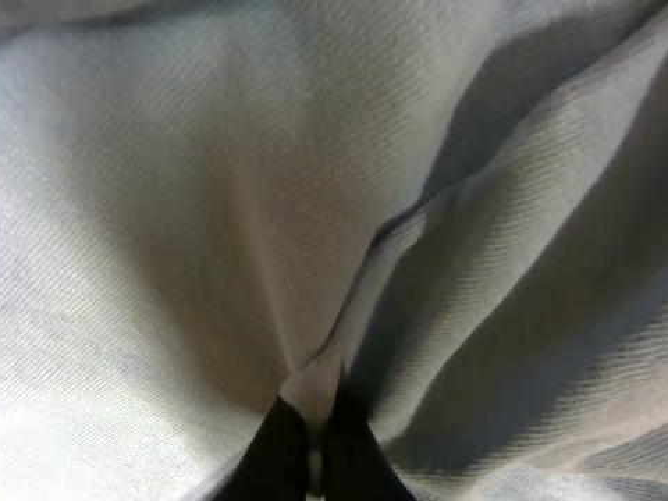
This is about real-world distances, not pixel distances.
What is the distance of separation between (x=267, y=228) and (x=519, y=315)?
1.90 inches

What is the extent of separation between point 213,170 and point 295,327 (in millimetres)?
33

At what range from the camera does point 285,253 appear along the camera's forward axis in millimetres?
78

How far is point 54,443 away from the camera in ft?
0.35

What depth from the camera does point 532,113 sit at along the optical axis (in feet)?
0.22

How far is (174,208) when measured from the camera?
7.5 centimetres

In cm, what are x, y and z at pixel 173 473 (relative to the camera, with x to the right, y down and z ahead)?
(-4.0, 5.6, 11.0)

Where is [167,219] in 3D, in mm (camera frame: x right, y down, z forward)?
(-29, -5, 76)

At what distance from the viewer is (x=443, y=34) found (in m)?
0.06

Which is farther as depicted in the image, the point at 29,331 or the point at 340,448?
the point at 29,331

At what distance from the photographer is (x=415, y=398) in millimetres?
93

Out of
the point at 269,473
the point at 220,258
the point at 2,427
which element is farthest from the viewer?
the point at 2,427

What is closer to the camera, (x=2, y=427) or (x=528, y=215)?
(x=528, y=215)

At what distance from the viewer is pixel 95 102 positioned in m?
0.07

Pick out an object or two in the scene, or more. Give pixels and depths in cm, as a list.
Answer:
- sky-blue t-shirt (150, 209): 7.5 cm

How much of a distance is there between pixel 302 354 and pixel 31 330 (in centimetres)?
5.5

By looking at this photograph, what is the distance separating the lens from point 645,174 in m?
0.07
